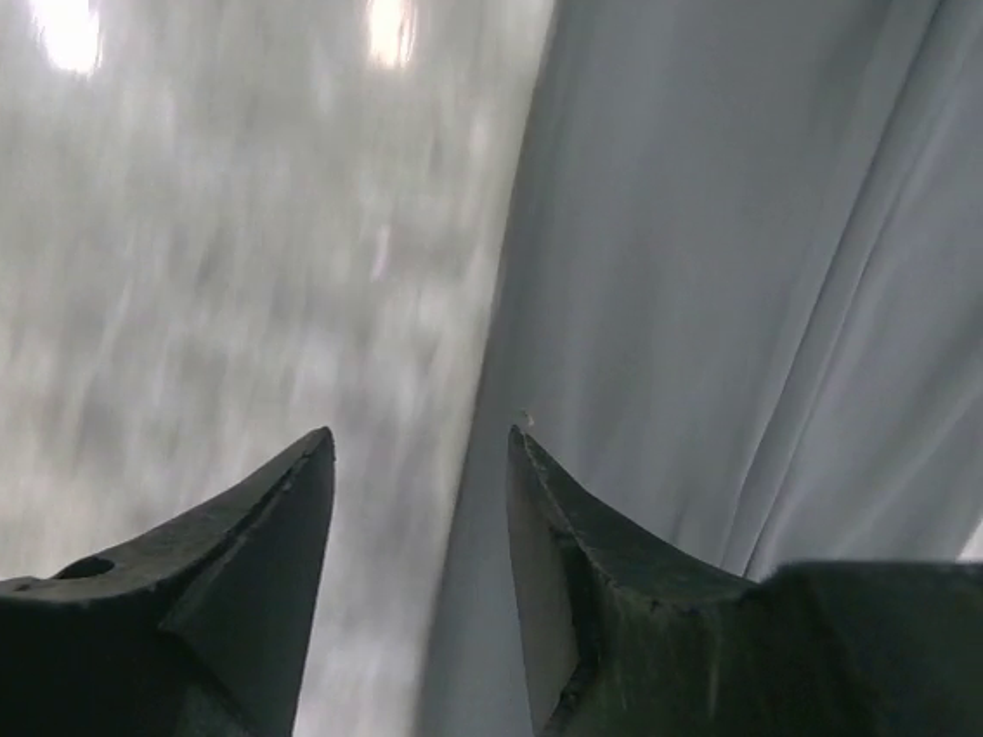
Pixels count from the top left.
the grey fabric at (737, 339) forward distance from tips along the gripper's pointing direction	0.072 metres
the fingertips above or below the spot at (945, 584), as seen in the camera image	Above
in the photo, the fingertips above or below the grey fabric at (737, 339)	Below
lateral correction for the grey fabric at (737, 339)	Right
